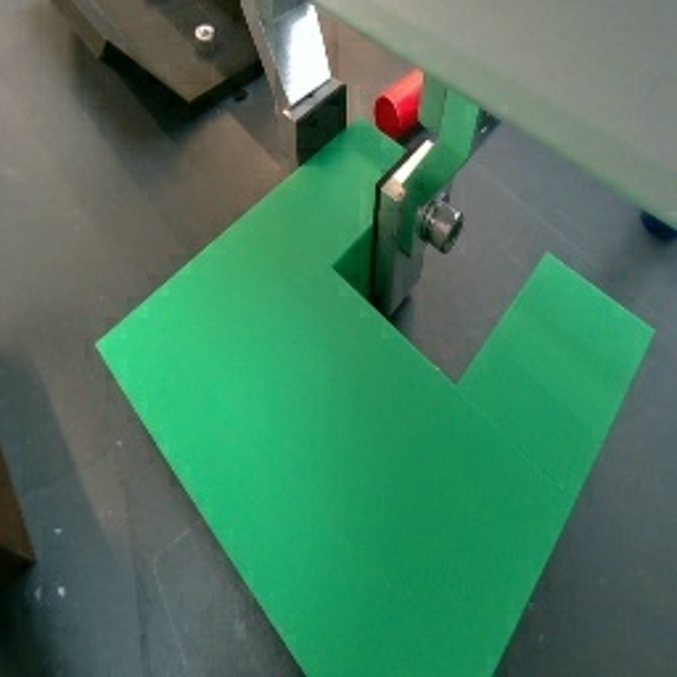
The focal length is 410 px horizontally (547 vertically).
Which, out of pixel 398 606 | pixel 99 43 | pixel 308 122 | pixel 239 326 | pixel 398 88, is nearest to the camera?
pixel 398 606

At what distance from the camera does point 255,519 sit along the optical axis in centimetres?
8.5

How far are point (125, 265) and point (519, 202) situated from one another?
0.159 m

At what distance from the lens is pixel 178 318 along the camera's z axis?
107mm

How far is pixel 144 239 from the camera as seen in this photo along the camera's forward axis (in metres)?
0.159

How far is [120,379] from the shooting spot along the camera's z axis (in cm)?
10.0

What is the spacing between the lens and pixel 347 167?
13.2cm

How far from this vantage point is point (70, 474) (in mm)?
121

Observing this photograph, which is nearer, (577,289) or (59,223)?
(577,289)

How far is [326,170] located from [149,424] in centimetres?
7.8

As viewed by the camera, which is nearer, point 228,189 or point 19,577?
point 19,577

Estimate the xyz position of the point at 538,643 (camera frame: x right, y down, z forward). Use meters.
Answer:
(0.054, 0.060, 0.106)

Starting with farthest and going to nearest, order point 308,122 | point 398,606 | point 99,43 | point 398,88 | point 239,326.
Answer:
point 398,88 → point 99,43 → point 308,122 → point 239,326 → point 398,606

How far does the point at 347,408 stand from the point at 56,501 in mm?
89

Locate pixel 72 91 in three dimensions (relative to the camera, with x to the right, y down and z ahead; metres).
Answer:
(-0.124, -0.089, 0.196)

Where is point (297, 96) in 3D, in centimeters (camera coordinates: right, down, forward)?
(-1.0, -5.6, 12.7)

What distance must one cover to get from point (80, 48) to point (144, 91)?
47mm

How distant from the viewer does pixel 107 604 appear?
0.107m

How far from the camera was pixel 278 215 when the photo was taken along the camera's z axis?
0.403 ft

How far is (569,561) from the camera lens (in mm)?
114

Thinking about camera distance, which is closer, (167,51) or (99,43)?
(99,43)

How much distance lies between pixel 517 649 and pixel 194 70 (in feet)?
0.694

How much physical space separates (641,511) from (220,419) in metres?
0.122
